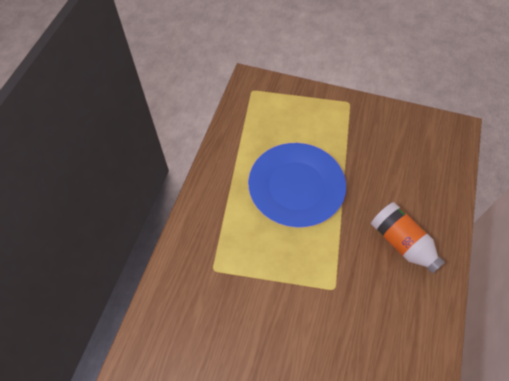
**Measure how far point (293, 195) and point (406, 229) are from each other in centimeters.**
21.8

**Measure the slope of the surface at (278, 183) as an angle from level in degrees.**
0

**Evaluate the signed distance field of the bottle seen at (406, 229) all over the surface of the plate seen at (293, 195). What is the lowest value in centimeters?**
6.5

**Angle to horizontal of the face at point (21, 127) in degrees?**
90

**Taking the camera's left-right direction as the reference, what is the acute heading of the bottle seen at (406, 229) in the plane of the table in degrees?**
52

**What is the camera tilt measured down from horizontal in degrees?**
61

